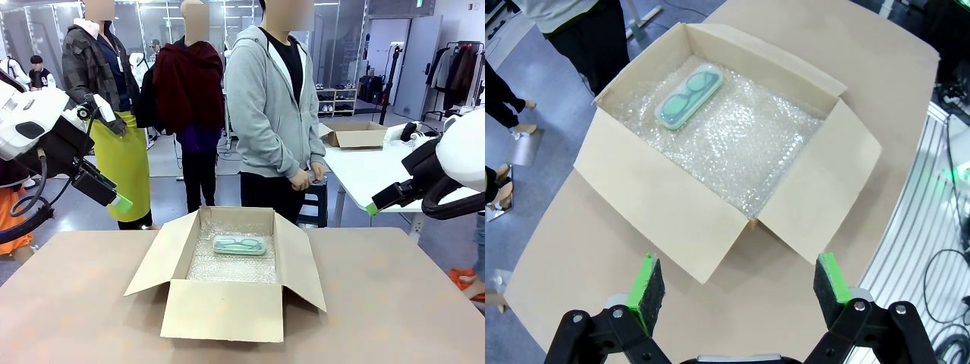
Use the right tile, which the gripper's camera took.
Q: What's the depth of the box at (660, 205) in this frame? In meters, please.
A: 0.42m
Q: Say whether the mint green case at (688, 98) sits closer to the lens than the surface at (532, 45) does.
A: Yes
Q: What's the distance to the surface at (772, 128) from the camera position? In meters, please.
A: 0.51m
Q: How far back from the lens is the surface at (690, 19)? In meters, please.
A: 1.82m
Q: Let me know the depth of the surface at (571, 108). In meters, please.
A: 1.69m
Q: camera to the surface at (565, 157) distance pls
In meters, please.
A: 1.58m
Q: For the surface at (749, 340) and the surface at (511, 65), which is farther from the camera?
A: The surface at (511, 65)
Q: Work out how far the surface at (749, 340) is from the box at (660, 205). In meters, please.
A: 0.27m
